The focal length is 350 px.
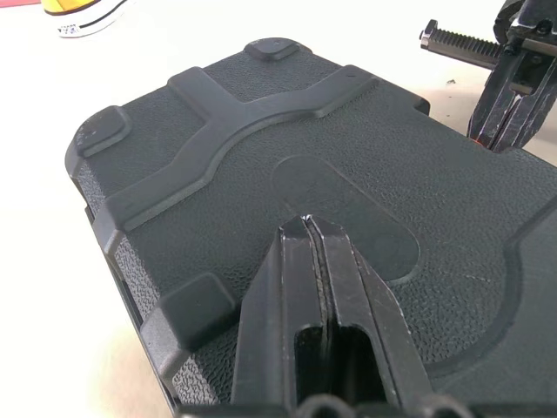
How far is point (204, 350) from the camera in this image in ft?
0.295

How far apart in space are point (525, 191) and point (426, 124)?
4.5cm

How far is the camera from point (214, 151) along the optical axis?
0.140 metres

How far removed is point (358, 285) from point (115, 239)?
0.282 feet

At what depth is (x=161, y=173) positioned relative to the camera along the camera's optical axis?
0.133 metres

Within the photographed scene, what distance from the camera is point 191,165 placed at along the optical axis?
0.445 feet

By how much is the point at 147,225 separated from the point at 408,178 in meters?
0.095

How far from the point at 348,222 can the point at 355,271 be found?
1.11 inches

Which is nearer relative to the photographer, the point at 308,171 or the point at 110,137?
the point at 308,171

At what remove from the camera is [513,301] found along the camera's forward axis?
9.3 centimetres

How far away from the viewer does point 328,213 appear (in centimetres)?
11.7

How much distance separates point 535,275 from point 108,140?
0.166 m

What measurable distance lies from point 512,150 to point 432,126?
0.030 metres

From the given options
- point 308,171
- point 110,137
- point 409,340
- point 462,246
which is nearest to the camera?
point 409,340

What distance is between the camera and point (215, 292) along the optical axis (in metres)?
0.096

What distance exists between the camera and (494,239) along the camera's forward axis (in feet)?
0.355

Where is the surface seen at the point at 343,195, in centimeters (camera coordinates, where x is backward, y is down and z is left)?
(-12.2, -0.5, -2.3)

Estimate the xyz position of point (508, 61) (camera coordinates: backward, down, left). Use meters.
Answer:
(-0.164, -0.072, -0.112)

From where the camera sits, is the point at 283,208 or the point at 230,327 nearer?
the point at 230,327

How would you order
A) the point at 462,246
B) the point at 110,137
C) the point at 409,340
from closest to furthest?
the point at 409,340
the point at 462,246
the point at 110,137

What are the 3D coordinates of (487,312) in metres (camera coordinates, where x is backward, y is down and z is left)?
(-0.092, 0.028, -0.057)

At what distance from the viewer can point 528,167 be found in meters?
0.122

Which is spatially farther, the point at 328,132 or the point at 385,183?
the point at 328,132
